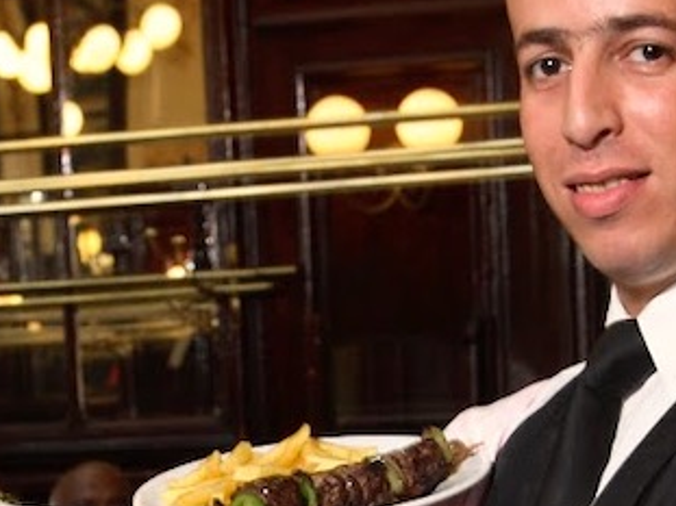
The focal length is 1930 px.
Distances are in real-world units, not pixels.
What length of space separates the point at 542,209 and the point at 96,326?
1.33 metres

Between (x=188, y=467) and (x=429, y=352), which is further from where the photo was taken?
(x=429, y=352)

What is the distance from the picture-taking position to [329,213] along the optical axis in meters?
5.36

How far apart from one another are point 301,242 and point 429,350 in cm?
47

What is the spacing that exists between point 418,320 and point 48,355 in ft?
3.56

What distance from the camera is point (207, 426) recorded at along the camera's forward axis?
17.6 feet

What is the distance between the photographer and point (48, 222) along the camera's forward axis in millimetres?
5466

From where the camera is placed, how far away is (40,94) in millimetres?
5482

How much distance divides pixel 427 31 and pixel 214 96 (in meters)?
0.62

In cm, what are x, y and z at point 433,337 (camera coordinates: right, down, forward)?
(26, 23, 526)

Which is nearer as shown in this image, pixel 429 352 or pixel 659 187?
pixel 659 187

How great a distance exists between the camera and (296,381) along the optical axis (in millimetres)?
5340

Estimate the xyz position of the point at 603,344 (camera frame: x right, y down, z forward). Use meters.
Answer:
(0.22, 0.07, 1.57)

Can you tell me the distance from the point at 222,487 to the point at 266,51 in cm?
392

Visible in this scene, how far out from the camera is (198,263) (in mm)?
5317

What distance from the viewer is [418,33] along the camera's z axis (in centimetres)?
529

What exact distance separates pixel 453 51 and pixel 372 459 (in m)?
3.74

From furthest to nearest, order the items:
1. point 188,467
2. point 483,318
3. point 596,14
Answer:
1. point 483,318
2. point 188,467
3. point 596,14

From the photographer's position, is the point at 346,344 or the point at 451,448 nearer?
the point at 451,448

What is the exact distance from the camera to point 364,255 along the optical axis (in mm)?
5315

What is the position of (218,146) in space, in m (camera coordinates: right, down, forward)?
(-0.32, -0.28, 5.19)

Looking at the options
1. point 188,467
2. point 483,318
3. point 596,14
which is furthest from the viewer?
point 483,318

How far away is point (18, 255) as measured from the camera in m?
5.48
